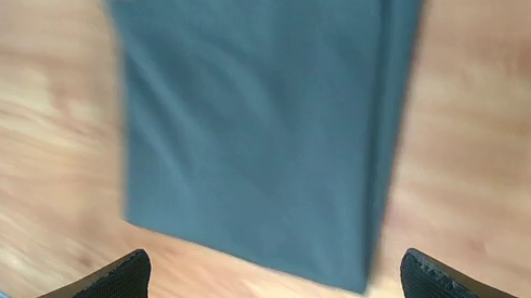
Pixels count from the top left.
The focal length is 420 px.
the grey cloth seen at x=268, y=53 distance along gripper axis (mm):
150
